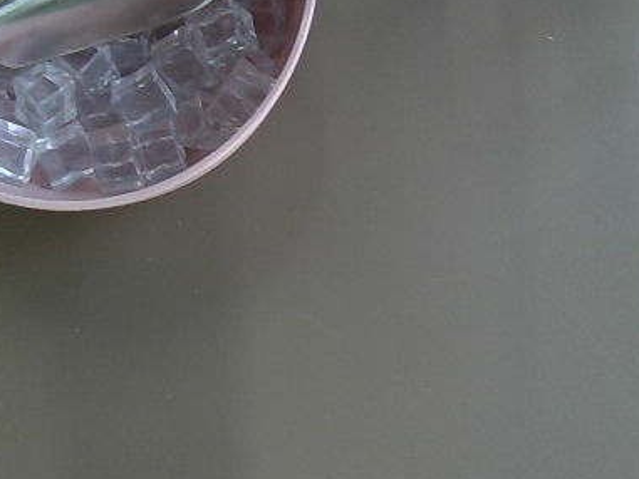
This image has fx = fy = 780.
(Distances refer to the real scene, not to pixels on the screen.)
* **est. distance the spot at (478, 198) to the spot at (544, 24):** 9.8cm.
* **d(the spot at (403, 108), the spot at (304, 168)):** 6.0cm.
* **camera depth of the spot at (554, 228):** 39.7cm.
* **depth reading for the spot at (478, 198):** 39.9cm.
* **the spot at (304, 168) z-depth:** 40.1cm.
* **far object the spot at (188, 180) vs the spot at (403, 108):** The spot at (403, 108).
